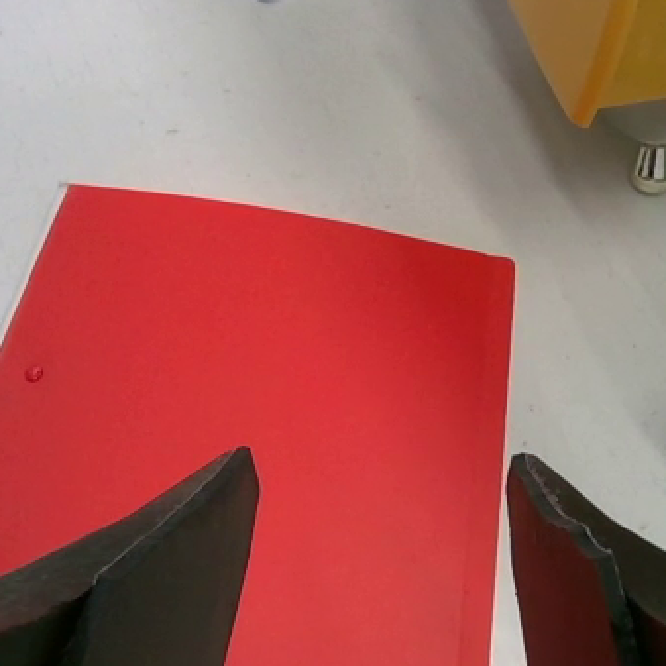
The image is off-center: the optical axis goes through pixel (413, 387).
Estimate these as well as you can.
(1) vector from the fingertips to the red folder, camera axes (x right, y down, z forward), in cm?
Solution: (-10.6, -4.4, 22.8)
